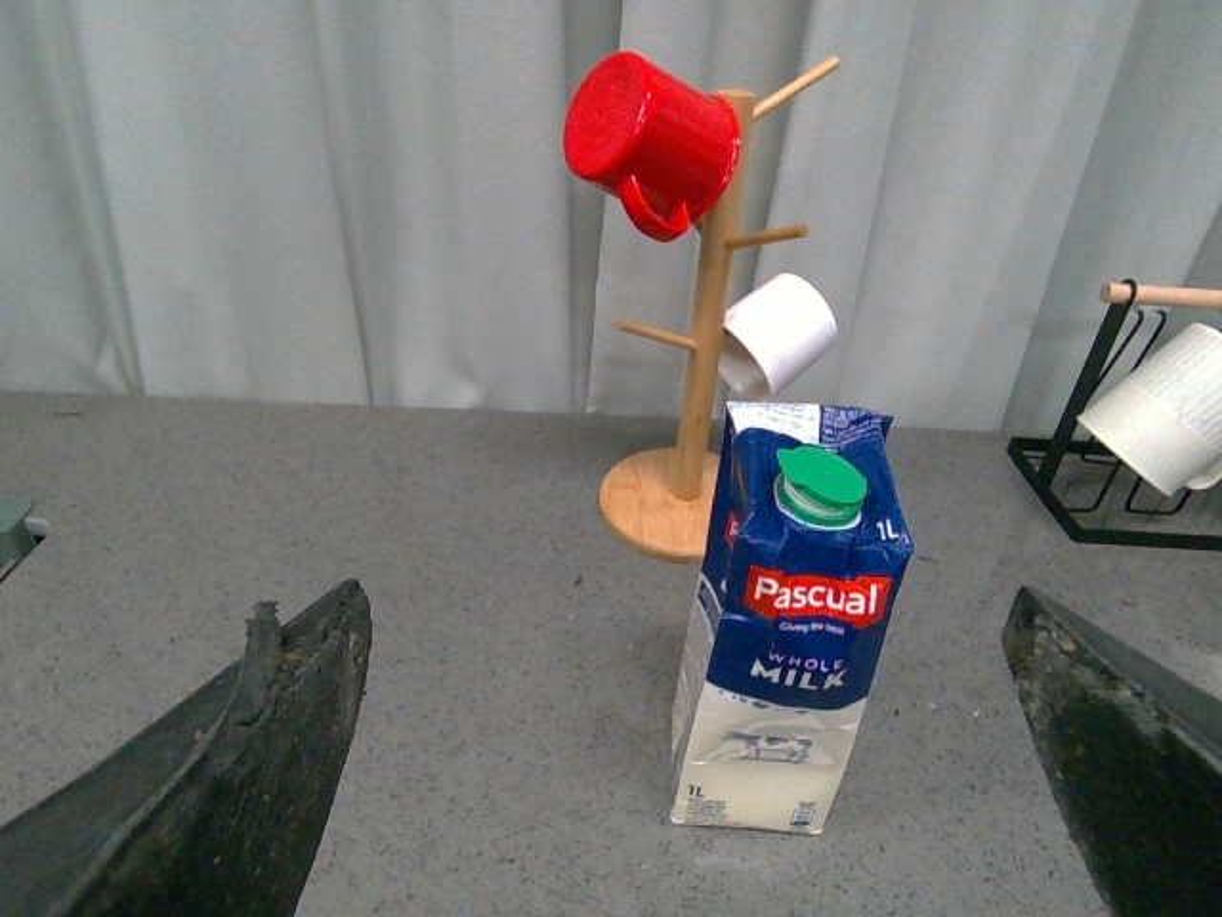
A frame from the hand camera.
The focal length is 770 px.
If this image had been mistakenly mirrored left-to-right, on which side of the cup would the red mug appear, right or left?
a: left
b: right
b
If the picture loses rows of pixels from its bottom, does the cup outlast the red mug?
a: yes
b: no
b
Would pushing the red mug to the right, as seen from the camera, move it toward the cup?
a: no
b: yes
b
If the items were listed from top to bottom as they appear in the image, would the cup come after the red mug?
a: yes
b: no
a
